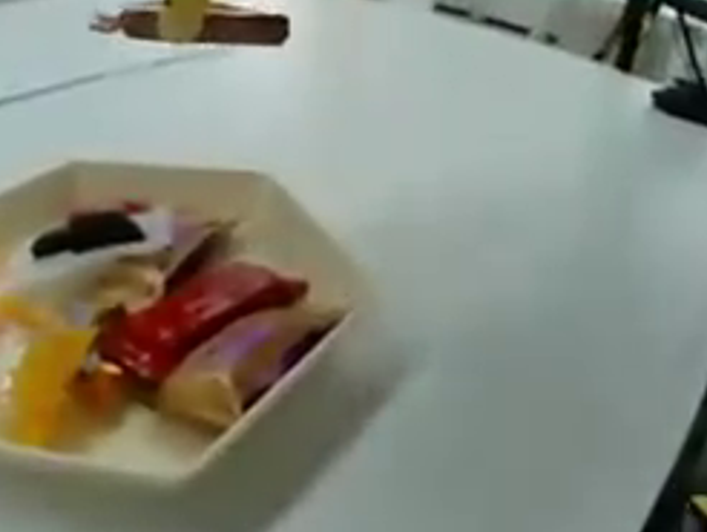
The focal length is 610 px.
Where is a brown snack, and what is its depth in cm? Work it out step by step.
Pixel: (231, 369)
Edge pixels: (220, 334), (271, 384)
Size in the image = sqrt((271 - 220)**2 + (384 - 334)**2) = 71 px
Physical size ~ 2.6 cm
Depth = focal length * physical size / size in the image = 610 * 2.6 / 71 = 22.3 cm
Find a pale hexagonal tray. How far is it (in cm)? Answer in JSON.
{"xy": [156, 452], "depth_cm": 19.5}
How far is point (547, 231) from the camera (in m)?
0.360
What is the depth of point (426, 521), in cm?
18.7
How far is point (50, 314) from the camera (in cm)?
23.6
